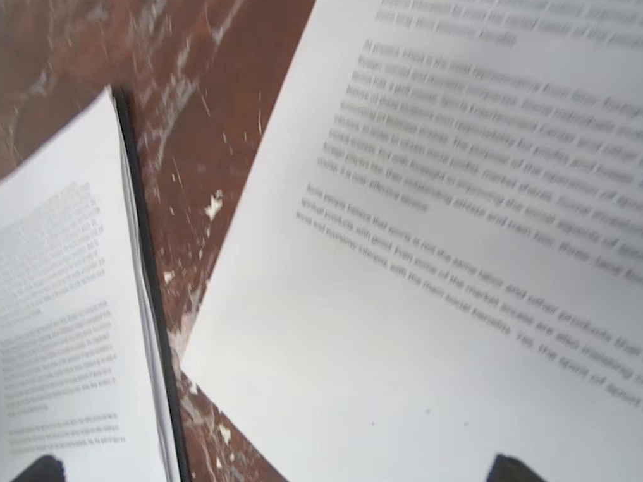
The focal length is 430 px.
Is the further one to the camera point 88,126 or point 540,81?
point 88,126

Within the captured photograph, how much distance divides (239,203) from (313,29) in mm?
85

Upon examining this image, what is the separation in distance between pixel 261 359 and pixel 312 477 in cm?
5.2

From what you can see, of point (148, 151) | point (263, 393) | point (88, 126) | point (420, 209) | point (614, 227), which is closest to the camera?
point (614, 227)

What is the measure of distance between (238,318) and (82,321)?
0.435ft

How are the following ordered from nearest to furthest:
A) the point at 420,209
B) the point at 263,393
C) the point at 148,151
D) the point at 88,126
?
the point at 420,209 < the point at 263,393 < the point at 148,151 < the point at 88,126

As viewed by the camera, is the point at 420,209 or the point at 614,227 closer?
the point at 614,227

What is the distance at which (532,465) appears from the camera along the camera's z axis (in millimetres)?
151

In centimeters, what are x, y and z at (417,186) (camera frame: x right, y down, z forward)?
(3.6, -2.0, 17.2)

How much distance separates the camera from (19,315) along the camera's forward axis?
30.4 cm

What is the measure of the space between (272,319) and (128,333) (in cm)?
10.4

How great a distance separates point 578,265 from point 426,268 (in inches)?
1.88

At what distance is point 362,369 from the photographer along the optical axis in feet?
0.59

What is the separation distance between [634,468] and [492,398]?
0.04 metres

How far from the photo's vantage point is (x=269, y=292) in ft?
0.66

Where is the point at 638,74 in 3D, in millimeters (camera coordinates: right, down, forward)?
(96, -48, 143)

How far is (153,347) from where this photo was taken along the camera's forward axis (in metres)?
0.23

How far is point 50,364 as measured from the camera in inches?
11.14

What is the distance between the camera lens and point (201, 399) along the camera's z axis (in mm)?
219

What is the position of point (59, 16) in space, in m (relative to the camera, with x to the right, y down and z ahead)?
(-0.203, -0.162, 0.304)

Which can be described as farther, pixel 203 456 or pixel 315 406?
pixel 203 456

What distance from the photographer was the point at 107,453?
249 millimetres

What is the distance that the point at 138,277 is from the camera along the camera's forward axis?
243mm
